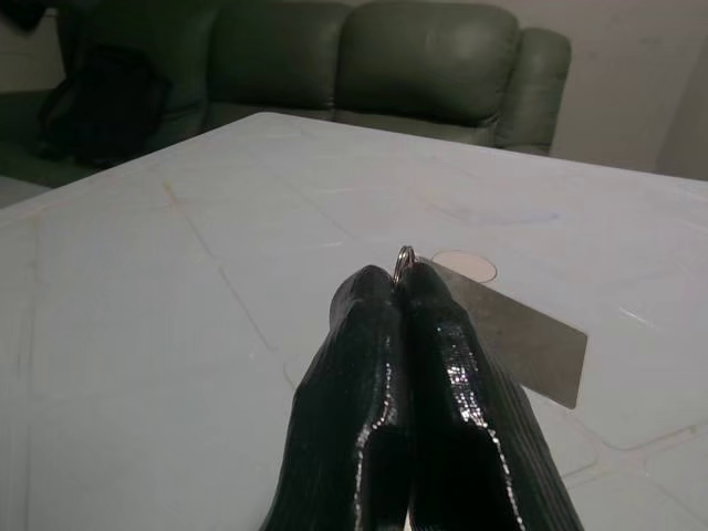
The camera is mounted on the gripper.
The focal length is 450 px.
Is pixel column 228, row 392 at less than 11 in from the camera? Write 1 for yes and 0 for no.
1
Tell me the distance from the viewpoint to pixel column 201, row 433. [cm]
Its depth is about 19.3 cm.
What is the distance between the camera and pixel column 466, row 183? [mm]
It's about 526 mm away.
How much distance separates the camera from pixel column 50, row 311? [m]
About 0.258 m.
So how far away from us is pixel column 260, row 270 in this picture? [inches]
Around 12.3 in.
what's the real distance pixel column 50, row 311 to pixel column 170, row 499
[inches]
Around 6.0 in.
